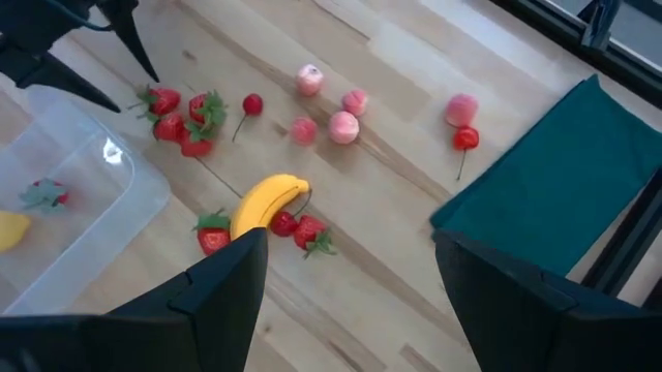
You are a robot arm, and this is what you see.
- Please say whether the banana lies to the right of the robot's hand.
- No.
